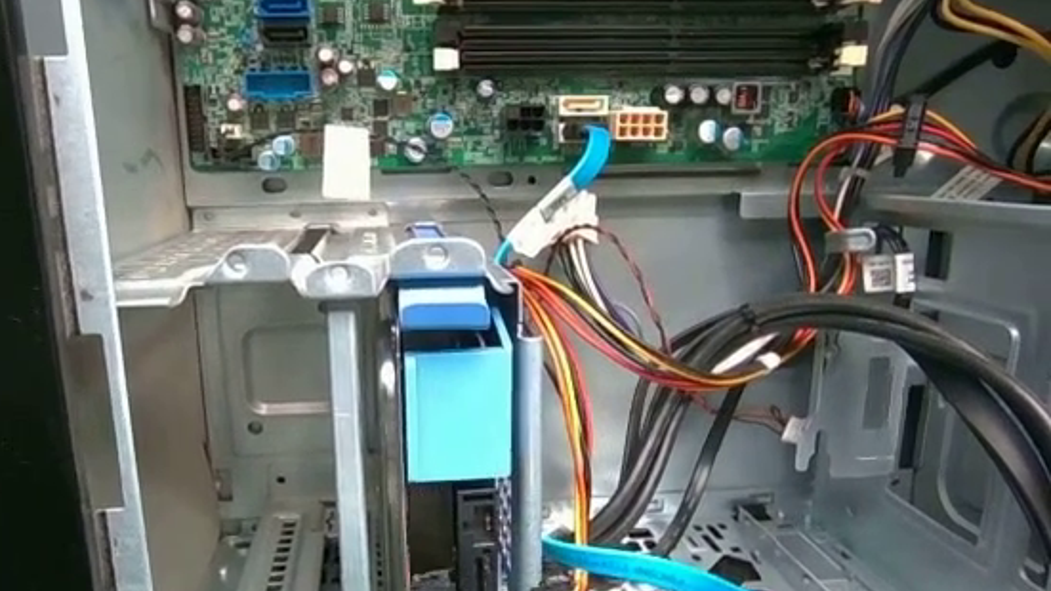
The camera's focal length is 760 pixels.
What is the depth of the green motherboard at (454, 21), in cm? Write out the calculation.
Actual span ~ 24.0 cm
Opposite edges: (176, 21), (859, 21)
Span in the image = 859 - 176 = 683 px
Depth = focal length * actual span / span in the image = 760 * 24.0 / 683 = 26.7 cm
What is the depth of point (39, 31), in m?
0.117
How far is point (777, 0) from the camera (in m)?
0.268
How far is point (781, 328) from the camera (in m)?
0.252
